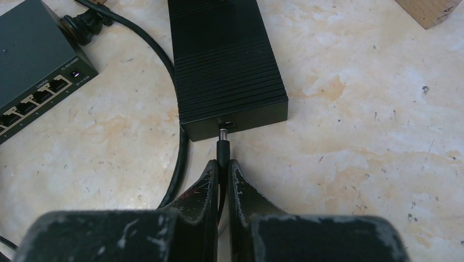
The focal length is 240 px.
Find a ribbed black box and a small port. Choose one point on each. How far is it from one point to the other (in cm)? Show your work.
Ribbed black box: pixel (231, 92), depth ≈ 14.3 cm
Small port: pixel (24, 107), depth ≈ 18.2 cm
Difference across the image ≈ 16.0 cm
Depth difference = 18.2 - 14.3 = 3.9 cm
Straight-line distance = sqrt(difference across the image^2 + depth difference^2) = sqrt(16.0^2 + 3.9^2) = 16.5 cm
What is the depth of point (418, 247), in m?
0.122
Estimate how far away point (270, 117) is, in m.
0.151
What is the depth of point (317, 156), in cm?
14.7
